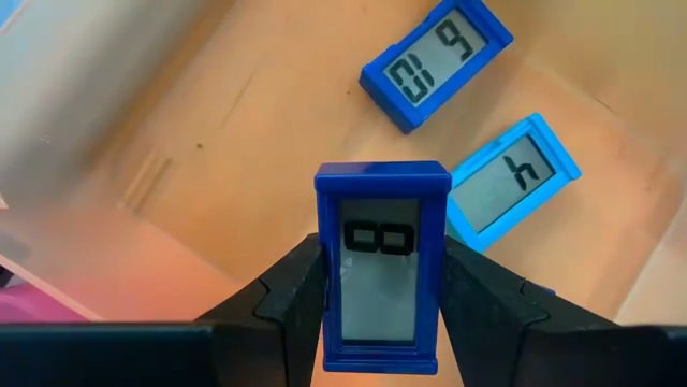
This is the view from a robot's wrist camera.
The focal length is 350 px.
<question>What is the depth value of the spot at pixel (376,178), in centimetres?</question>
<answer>8.5 centimetres</answer>
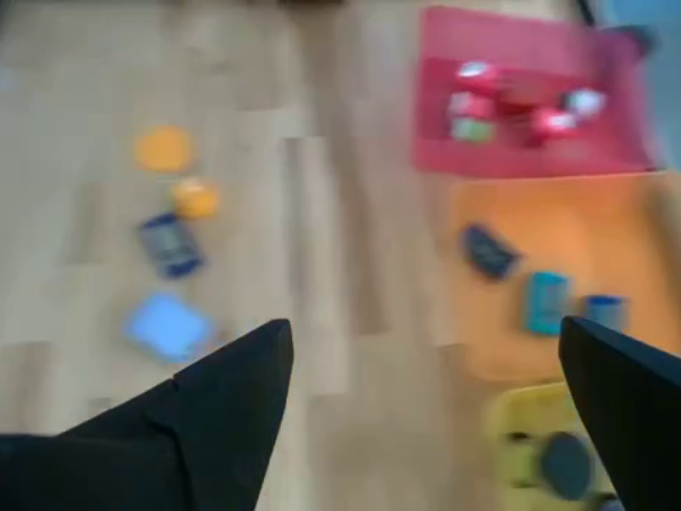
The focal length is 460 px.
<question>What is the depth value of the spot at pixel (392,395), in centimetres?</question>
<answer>42.1 centimetres</answer>
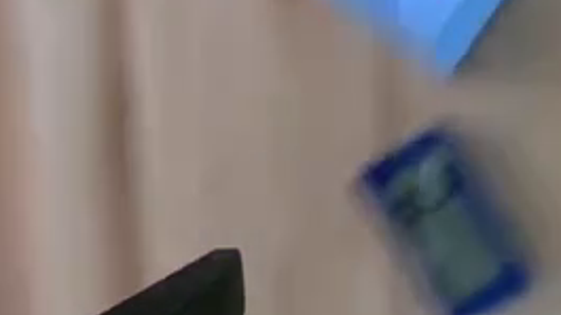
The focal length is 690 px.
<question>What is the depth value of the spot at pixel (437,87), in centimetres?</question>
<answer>23.4 centimetres</answer>
